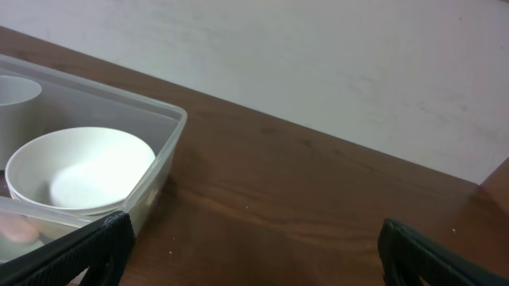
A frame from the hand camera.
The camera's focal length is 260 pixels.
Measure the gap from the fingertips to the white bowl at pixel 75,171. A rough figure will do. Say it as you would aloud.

twenty-four centimetres

